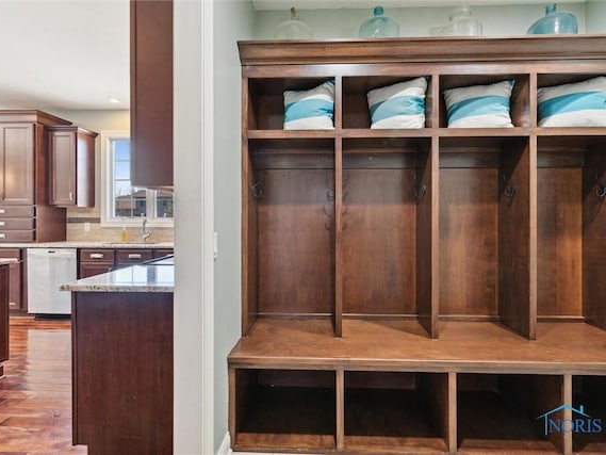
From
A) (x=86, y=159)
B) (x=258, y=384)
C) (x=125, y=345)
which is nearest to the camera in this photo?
(x=125, y=345)

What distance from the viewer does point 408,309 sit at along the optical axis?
218cm

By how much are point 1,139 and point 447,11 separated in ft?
17.0

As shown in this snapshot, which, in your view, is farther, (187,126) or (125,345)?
(125,345)

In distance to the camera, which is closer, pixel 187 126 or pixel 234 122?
pixel 187 126

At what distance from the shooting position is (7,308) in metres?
3.02

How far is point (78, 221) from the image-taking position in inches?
206

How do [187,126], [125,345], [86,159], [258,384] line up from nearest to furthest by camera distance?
[187,126] → [125,345] → [258,384] → [86,159]

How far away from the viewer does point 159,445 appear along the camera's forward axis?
1692 mm

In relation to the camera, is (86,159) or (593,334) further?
(86,159)

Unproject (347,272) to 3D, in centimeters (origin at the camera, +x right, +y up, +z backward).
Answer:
(27, -27, -221)

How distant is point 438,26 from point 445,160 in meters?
0.79

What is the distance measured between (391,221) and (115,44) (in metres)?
2.92

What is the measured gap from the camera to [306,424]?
1798mm

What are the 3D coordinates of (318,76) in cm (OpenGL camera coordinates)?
(8, 77, -188)

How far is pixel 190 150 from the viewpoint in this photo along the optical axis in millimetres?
1358

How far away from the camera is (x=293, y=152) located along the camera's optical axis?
84.6 inches

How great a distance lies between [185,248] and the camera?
1.37 m

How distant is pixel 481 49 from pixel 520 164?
60 centimetres

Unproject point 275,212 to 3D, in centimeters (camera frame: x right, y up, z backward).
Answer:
(-16, 9, -222)

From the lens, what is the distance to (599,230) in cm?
195

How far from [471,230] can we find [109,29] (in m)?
3.19

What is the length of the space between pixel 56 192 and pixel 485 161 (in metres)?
4.99
